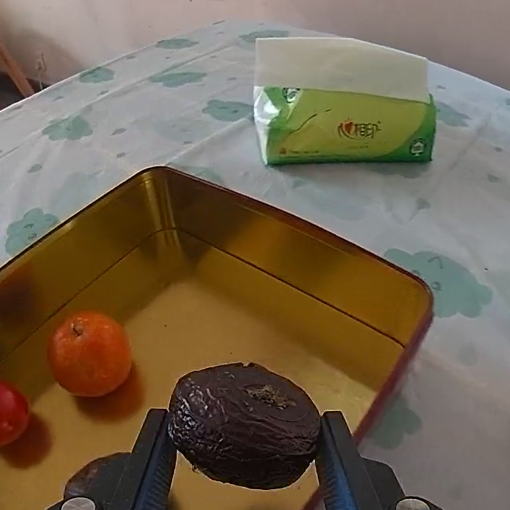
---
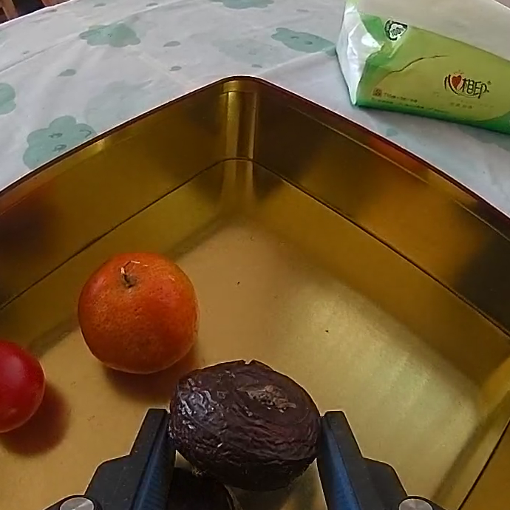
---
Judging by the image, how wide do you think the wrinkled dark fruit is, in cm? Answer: 3.8 centimeters
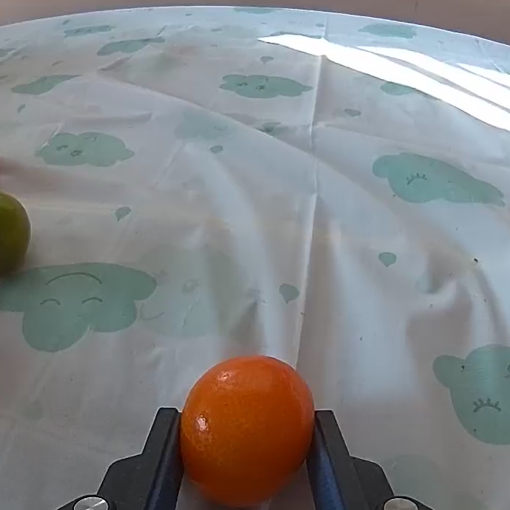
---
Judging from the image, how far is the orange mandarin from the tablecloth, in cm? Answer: 13.2 centimeters
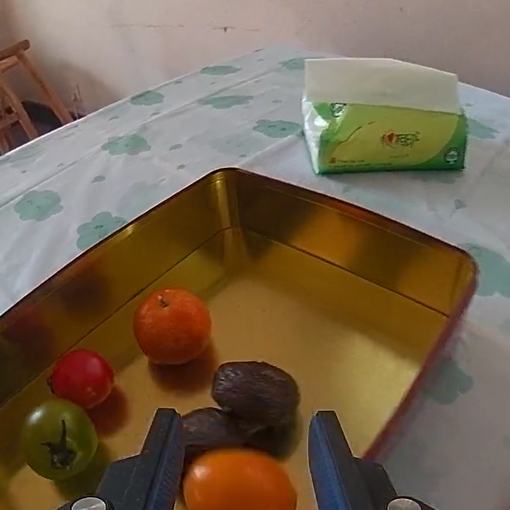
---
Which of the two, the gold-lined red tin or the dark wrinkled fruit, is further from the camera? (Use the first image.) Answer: the gold-lined red tin
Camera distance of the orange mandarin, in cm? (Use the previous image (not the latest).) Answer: 10.2 centimeters
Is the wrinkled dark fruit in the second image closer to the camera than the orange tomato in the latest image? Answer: yes
